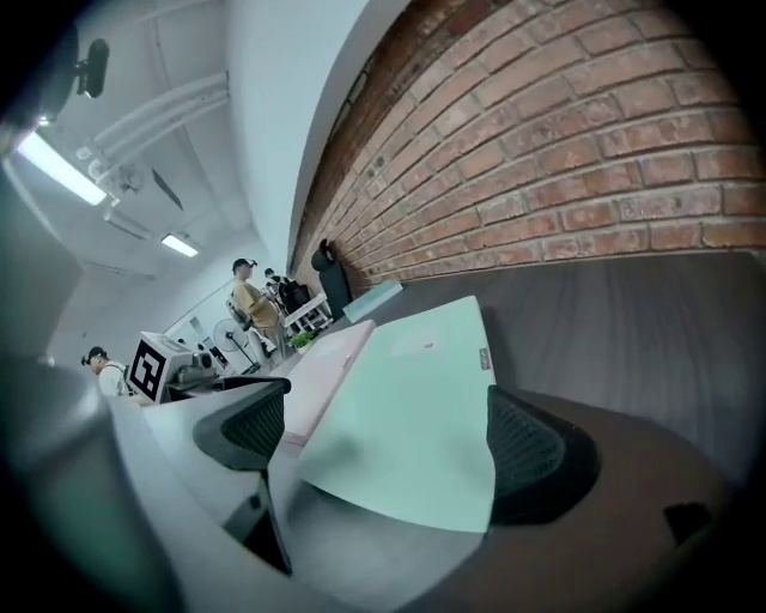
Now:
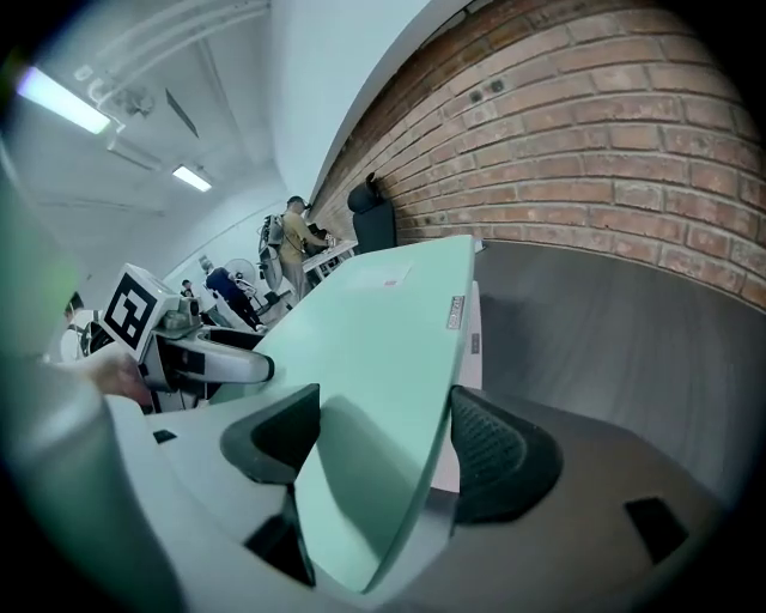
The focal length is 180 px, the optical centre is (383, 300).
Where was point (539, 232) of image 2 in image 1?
[439, 266]
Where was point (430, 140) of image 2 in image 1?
[354, 211]
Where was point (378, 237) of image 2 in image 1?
[338, 290]
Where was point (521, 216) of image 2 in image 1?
[423, 256]
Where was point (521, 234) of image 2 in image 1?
[428, 270]
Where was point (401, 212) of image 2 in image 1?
[352, 267]
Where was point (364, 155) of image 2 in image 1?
[318, 224]
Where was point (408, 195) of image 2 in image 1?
[353, 254]
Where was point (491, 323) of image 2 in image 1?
hidden
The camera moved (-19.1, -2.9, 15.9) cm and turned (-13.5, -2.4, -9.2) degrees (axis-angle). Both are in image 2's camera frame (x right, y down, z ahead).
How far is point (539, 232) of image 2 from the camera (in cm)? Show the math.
Match in image 1: (439, 266)
Lens distortion: too large to triangulate
Depth: about 40.0 cm
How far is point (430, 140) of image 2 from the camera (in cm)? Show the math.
Match in image 1: (354, 211)
Lens distortion: too large to triangulate
Depth: about 51.2 cm
